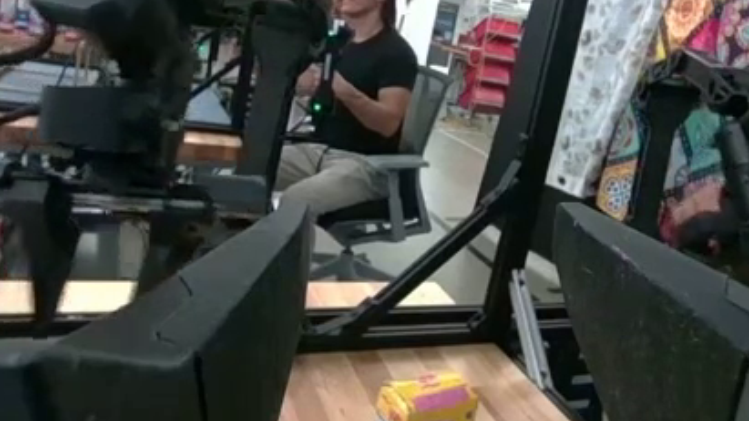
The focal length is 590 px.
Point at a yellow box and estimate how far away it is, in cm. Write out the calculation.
Location: (425, 407)
Edges: (378, 411), (474, 411)
Size in pixels = 474 − 378 = 96 px
Physical size ≈ 8.2 cm
Distance from the camera = focal length × physical size / size in pixels = 590 × 8.2 / 96 = 50.4 cm
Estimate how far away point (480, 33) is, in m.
5.285
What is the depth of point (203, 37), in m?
0.419
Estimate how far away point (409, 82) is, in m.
2.378
